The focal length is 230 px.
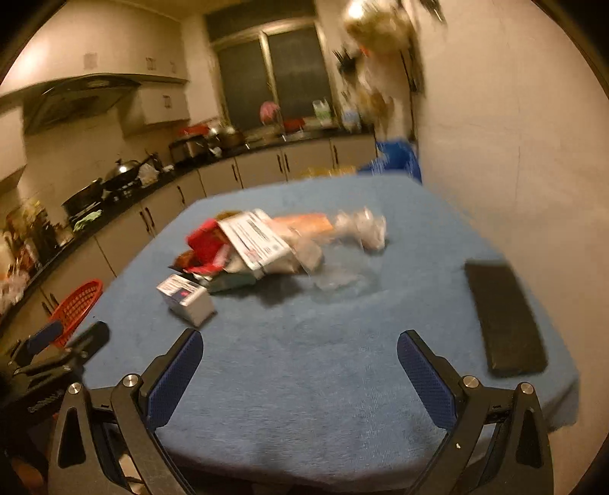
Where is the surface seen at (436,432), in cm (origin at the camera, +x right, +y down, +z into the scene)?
(10.4, 13.0, 12.0)

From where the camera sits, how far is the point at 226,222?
32.8cm

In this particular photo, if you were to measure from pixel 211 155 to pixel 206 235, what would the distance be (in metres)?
1.82

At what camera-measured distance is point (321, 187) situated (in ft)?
2.00

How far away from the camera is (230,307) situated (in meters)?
0.28

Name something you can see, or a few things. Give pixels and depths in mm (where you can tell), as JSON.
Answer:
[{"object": "black phone", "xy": [504, 316]}, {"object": "small carton", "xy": [187, 299], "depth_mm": 249}, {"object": "clear cup", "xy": [345, 276]}]

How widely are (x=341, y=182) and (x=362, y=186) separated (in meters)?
0.07

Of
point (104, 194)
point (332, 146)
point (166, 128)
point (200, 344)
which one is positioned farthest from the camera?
point (166, 128)

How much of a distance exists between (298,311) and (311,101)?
229.4 cm

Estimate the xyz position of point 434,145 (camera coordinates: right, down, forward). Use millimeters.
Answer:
(449, -392, 619)

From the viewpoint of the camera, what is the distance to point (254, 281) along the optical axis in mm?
309

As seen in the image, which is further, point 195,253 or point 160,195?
point 160,195

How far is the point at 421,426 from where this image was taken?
12.8cm

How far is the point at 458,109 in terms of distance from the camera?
1.317 feet

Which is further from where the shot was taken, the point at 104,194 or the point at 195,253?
the point at 104,194

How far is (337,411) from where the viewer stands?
157 mm

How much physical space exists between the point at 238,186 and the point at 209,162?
329 mm

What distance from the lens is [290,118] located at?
1995mm
